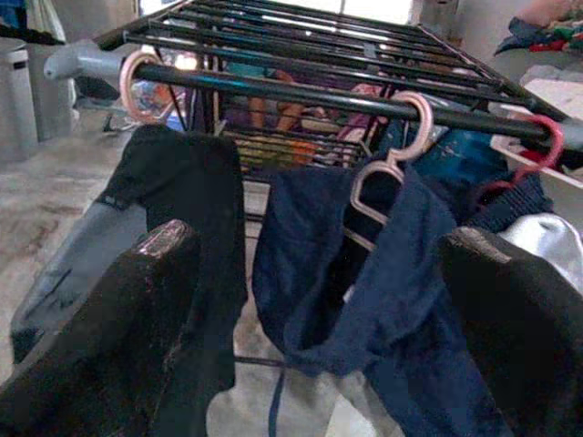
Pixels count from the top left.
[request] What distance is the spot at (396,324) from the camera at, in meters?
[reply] 0.358 m
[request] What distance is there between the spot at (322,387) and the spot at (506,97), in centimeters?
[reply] 82.8 cm
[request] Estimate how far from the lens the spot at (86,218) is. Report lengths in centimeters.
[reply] 34.3 cm
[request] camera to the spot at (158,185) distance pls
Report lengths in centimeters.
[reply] 36.7 cm
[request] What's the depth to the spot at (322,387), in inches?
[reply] 39.1 in
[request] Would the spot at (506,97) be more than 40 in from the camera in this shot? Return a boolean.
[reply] False
